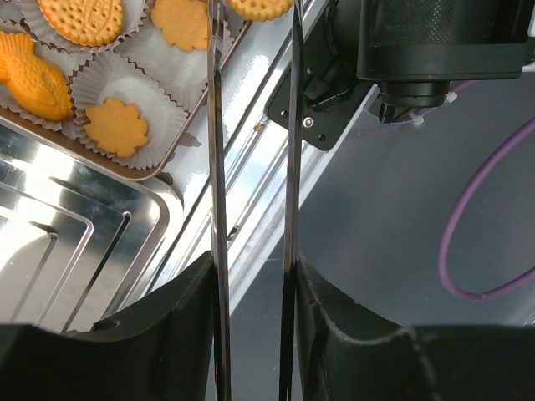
Prompt: Which side should I shove the round orange cookie at [88, 22] from, left or right, so it slides out of the frame across the more distant side edge?
Response: left

Prompt: Reading the photo as a north-up map, which of the orange star-shaped cookie at [118, 129] or the round orange cookie at [88, 22] would you reach first when walking in from its northern edge?
Response: the round orange cookie

